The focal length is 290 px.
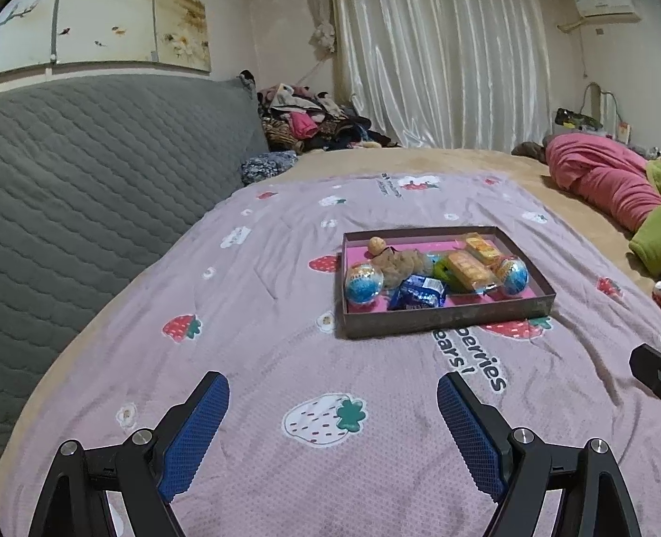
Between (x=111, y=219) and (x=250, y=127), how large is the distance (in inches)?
42.49

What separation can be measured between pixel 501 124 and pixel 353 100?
149.0 cm

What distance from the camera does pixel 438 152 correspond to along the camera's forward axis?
1.41m

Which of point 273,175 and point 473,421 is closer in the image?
point 473,421

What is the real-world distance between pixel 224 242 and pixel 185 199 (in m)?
0.36

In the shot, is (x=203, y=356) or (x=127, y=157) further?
(x=127, y=157)

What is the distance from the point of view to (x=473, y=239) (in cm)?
48.0

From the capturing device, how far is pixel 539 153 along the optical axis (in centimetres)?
134.9

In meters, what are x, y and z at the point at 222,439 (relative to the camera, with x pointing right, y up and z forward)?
(-0.105, -0.162, 0.233)

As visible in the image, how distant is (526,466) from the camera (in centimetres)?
5.1

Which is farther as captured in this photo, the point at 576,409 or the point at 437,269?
the point at 437,269

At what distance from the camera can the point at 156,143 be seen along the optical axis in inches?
28.35

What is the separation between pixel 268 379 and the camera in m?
0.30

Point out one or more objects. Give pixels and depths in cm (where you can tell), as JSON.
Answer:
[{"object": "pink floor", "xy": [453, 301]}, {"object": "mauve strawberry-print blanket", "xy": [256, 303], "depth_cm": 42.6}, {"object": "orange-wrapped cake", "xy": [467, 268], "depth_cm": 37.3}]

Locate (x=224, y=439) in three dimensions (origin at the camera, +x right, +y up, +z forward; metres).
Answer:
(-0.104, -0.161, 0.234)

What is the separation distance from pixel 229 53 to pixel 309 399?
234.4 cm

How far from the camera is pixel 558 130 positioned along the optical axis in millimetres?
2148

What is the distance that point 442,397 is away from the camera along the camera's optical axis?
0.11 m
